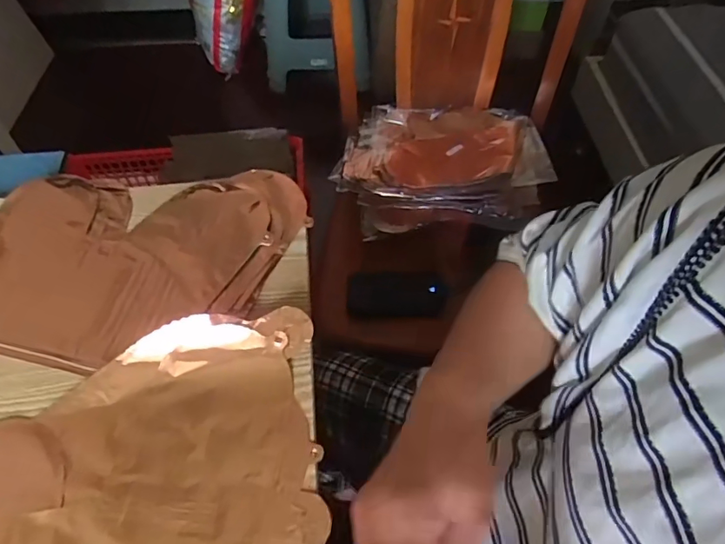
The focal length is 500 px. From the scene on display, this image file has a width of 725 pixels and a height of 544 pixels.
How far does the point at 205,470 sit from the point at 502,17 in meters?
0.920

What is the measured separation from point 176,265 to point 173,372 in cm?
13.5

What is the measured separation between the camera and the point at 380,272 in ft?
2.825

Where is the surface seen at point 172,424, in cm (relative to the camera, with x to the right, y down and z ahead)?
(-14.7, 11.8, 39.1)

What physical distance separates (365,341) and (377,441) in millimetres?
242

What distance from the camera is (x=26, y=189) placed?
0.540m

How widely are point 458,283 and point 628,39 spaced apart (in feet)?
3.718

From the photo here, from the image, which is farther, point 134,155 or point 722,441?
point 134,155

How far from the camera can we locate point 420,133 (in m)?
0.958

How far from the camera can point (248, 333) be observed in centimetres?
42.0

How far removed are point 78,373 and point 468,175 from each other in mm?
678

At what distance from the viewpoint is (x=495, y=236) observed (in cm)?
84.3

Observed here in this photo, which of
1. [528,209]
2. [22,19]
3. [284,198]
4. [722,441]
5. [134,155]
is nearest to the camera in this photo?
[722,441]

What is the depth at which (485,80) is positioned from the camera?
1.009 metres

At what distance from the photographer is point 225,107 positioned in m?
2.023

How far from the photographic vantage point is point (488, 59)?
97.3cm

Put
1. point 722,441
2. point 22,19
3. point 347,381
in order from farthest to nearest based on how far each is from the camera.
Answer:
point 22,19 > point 347,381 > point 722,441

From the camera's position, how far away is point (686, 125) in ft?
5.158

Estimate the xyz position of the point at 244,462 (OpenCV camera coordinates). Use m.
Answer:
(-0.088, 0.142, 0.376)

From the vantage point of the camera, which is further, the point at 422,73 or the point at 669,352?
the point at 422,73

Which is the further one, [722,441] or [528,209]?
[528,209]

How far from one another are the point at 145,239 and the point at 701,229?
46.8 cm

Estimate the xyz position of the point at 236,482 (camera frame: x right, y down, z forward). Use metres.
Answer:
(-0.092, 0.153, 0.367)
